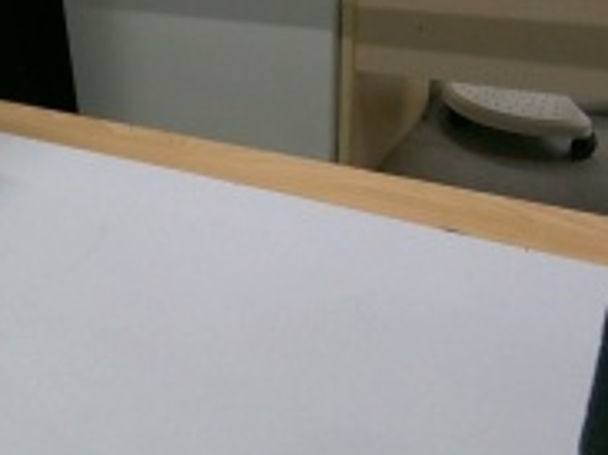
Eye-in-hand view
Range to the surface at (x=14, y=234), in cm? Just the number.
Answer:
47.0
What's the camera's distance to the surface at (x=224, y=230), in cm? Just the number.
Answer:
47.1
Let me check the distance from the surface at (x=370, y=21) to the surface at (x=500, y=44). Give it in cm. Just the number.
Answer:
25.8
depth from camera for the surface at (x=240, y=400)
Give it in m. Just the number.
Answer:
0.337
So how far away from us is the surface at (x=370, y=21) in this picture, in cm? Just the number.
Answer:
154.6
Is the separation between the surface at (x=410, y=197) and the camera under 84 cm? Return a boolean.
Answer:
True
